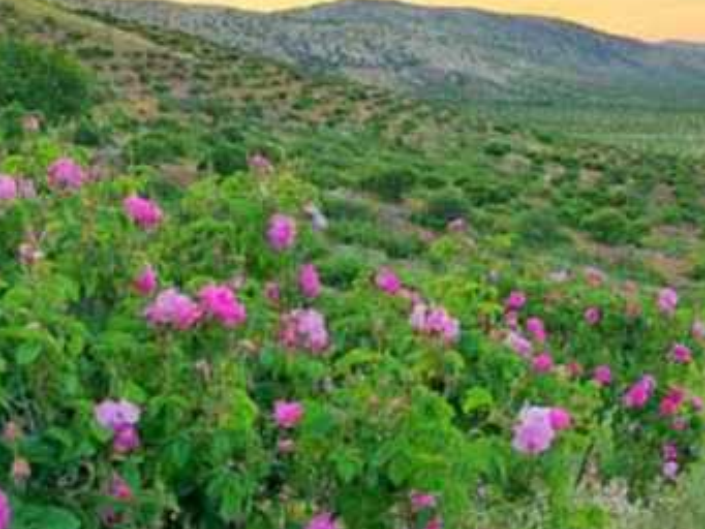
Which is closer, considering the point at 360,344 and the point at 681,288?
the point at 360,344

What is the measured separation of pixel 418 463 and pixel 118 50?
43.2 meters

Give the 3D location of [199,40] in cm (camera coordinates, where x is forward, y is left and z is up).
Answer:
(5748, 677, 993)

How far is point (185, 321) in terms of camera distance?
9.56ft

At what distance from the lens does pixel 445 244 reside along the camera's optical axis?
4863 mm

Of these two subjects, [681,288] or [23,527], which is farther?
[681,288]

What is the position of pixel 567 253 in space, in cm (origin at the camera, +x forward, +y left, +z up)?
(2142, -348, 18)

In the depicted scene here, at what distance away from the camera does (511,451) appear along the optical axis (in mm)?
3657

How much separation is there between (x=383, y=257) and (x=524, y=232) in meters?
5.30

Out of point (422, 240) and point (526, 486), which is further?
point (422, 240)

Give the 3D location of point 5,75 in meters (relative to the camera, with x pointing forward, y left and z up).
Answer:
(26.37, 7.10, 3.87)

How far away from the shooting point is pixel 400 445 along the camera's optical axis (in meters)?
2.96

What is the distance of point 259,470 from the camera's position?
291 centimetres

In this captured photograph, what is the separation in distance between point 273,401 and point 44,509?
2.89ft

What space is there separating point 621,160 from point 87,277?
4203 centimetres

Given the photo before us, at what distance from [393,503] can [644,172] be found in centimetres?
3773

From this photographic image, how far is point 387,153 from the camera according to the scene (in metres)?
33.4

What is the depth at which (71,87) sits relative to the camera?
27757 mm

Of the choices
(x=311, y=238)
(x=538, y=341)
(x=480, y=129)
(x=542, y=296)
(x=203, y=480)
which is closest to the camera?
(x=203, y=480)

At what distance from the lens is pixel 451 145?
4040cm

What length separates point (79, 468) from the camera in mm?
2717

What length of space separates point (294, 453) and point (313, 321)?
1.27ft

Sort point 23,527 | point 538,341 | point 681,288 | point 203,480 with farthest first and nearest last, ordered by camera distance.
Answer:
point 681,288, point 538,341, point 203,480, point 23,527
